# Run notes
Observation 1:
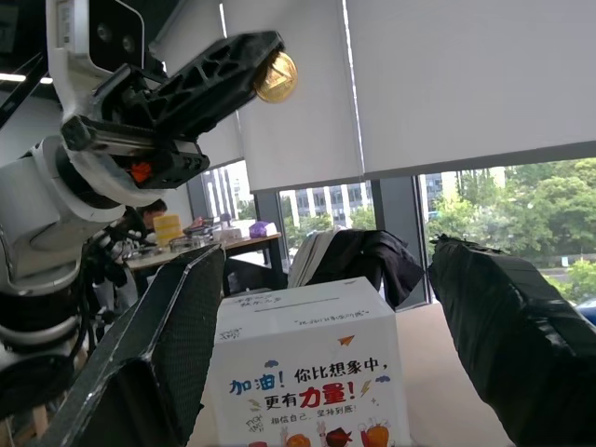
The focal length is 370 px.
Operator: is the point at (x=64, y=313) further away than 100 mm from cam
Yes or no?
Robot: yes
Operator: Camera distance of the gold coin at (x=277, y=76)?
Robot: 156 mm
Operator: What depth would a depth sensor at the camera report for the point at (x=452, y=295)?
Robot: 90 mm
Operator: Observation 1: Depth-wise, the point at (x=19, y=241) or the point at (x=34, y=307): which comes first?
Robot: the point at (x=19, y=241)
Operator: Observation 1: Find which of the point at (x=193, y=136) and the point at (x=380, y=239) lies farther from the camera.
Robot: the point at (x=380, y=239)
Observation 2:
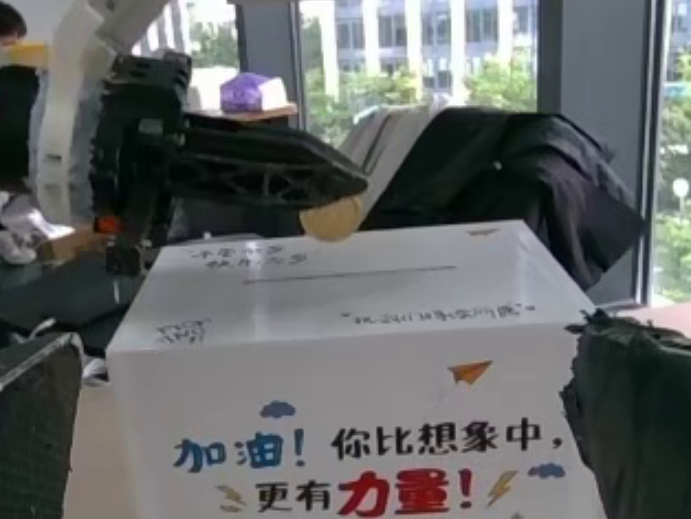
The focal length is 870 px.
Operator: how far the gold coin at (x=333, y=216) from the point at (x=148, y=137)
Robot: 88 mm
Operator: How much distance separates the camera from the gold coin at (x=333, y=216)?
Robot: 361 mm
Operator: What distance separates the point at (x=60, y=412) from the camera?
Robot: 92 mm
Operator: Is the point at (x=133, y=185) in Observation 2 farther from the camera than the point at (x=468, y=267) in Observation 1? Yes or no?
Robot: yes
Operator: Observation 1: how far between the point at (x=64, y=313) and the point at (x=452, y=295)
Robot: 313 mm
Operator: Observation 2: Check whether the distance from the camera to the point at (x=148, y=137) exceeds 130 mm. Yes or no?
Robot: yes
